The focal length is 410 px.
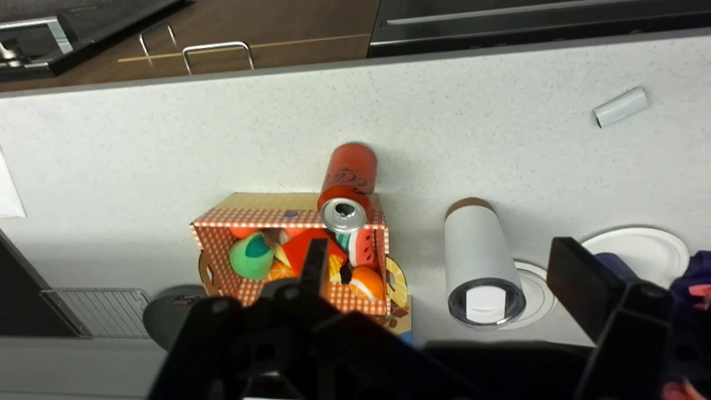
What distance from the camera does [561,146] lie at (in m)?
0.511

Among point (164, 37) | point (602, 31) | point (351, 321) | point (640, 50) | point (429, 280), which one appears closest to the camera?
point (351, 321)

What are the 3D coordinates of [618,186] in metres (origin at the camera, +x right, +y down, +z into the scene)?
(0.344, -0.019, 0.537)

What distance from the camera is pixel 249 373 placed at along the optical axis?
0.108 meters

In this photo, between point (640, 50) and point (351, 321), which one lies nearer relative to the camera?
point (351, 321)

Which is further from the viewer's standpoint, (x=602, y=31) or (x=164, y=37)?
(x=164, y=37)

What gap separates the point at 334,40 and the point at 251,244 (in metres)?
0.340

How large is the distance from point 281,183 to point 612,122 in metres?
0.431

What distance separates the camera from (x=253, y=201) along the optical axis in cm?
58.7

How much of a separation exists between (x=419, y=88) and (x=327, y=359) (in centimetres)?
43.5

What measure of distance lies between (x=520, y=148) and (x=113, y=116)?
54.6cm

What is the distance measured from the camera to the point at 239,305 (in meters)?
0.110

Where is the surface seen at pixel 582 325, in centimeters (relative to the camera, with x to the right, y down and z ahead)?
(7.5, 4.2, 13.6)

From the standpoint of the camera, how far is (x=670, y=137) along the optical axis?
19.17 inches

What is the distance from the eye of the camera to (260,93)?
20.21 inches

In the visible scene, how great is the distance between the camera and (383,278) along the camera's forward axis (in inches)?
23.13

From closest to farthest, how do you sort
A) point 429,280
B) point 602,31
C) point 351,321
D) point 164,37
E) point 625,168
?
1. point 351,321
2. point 602,31
3. point 625,168
4. point 429,280
5. point 164,37

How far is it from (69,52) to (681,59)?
3.477ft

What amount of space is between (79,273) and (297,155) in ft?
1.765

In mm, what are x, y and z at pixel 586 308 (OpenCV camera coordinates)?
(75, 35, 133)

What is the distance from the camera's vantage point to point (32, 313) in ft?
2.875

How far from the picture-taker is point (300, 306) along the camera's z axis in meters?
0.109

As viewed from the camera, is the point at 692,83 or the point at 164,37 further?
the point at 164,37
